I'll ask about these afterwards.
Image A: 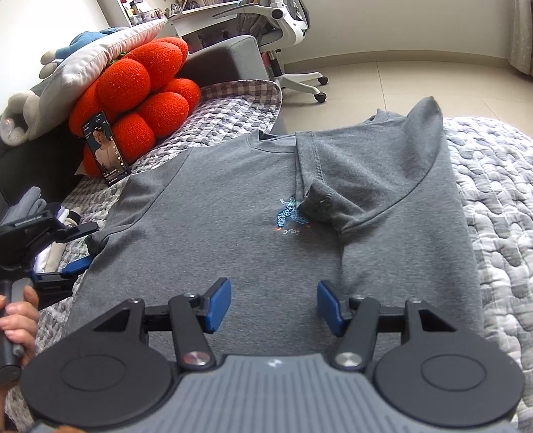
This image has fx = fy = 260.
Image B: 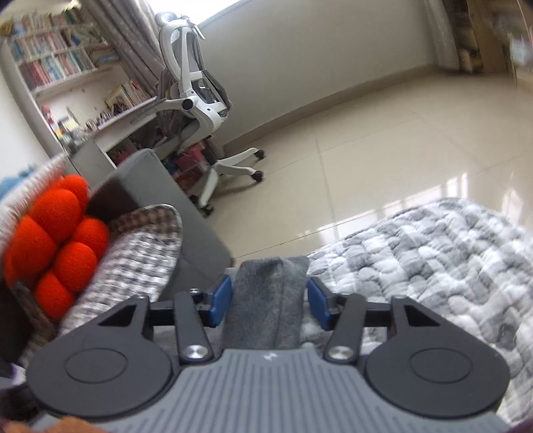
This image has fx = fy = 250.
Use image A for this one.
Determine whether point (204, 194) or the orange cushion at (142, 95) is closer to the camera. point (204, 194)
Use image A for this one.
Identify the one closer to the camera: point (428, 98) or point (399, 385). point (399, 385)
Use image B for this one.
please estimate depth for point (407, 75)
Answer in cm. 146.6
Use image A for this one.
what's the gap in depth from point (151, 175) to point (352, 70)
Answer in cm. 122.4
